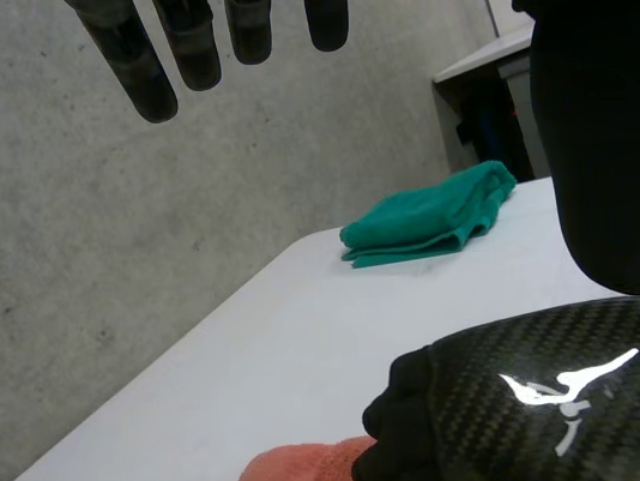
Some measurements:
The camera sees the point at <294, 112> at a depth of 1043 mm.
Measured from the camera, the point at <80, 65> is 686 mm away.
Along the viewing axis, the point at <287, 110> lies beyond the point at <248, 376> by 500 mm.
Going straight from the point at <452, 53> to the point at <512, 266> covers 1641 mm.
